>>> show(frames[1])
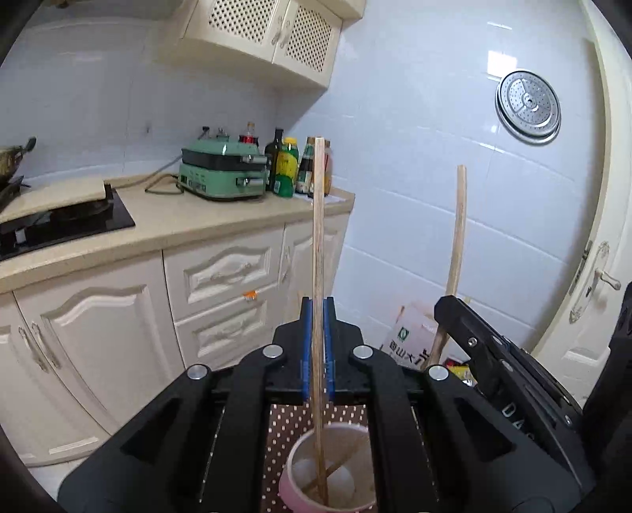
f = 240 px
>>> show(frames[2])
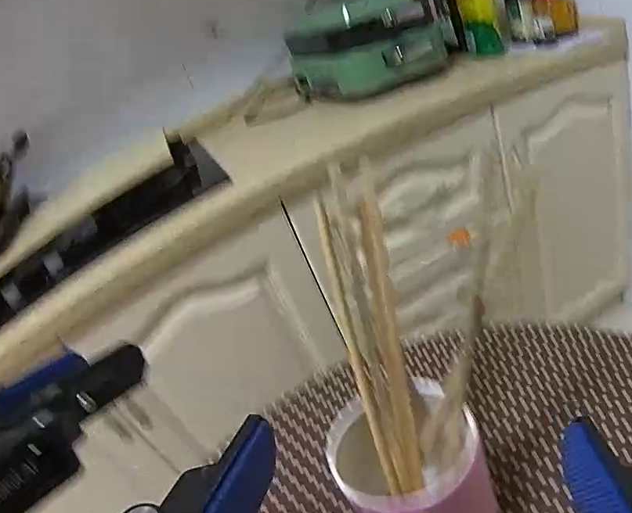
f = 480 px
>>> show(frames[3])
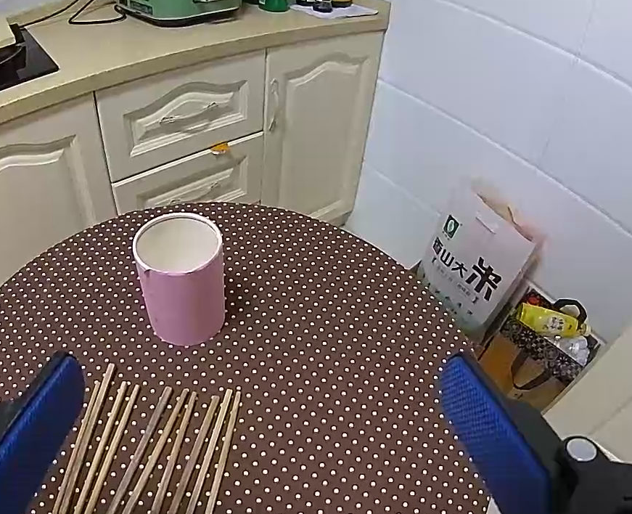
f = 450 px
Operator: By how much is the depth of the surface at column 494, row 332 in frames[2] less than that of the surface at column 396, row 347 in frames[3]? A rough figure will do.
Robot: 3in
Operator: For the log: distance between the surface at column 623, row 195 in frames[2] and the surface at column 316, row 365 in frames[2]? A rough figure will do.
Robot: 32in
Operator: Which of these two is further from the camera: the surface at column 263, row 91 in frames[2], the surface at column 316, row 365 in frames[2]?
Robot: the surface at column 263, row 91 in frames[2]
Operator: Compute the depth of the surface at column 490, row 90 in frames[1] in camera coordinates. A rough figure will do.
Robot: 24in
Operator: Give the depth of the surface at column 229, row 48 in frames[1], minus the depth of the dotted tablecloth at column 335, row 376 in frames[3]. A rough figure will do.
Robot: 5in
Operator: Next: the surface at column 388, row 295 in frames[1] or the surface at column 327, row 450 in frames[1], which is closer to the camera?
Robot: the surface at column 327, row 450 in frames[1]
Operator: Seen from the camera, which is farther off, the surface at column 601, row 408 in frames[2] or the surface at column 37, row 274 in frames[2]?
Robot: the surface at column 37, row 274 in frames[2]
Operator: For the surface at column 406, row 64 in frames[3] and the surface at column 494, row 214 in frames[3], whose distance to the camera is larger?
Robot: the surface at column 406, row 64 in frames[3]
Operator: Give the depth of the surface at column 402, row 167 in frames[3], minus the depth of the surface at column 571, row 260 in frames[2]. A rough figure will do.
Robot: 14in
